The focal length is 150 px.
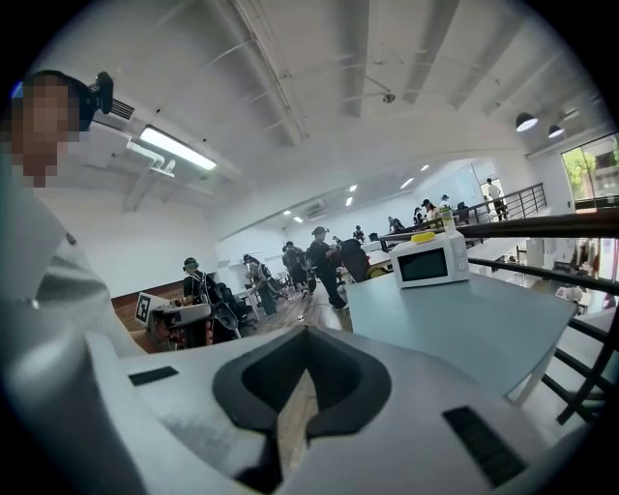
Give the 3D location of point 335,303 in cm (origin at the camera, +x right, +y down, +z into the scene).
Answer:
(43.9, 94.8, 258.4)

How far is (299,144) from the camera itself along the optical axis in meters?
2.522

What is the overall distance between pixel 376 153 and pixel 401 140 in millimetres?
666

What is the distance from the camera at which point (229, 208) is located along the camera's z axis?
2913mm

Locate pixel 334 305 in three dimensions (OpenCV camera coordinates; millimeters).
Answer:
(426, 994, 2608)

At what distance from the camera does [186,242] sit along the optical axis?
238.5cm

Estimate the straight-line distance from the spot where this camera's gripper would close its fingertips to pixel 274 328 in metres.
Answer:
2.766

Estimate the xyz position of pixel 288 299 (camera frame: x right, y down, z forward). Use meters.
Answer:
(-0.658, 1.396, 4.134)

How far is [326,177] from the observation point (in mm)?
2527

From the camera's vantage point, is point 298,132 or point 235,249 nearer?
point 298,132

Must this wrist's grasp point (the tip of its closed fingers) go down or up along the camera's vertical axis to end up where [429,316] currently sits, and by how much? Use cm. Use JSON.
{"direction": "down", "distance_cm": 22.0}

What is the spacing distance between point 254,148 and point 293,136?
0.755m

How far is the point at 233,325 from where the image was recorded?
6.140ft

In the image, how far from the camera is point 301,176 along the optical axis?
2601 mm

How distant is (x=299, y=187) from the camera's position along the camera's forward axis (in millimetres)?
2626

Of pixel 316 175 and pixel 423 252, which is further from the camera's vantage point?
pixel 316 175

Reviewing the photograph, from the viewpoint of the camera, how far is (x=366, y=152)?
7.744 ft

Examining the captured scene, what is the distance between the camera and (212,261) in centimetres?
286.3

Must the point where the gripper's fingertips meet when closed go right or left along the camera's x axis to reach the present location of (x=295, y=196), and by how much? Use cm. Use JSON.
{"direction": "left", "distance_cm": 29.1}

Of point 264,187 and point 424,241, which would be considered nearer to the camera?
point 424,241

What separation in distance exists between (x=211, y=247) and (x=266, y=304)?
1.814m

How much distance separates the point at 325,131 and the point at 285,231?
416.0 centimetres

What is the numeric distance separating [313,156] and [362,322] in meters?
2.879

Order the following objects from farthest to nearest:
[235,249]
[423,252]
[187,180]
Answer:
[235,249], [187,180], [423,252]

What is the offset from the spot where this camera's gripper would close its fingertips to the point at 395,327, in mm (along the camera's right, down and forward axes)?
(363, 268, 424)

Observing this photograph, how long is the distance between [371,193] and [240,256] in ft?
18.883

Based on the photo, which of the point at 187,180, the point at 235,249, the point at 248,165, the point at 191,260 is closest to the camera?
the point at 191,260
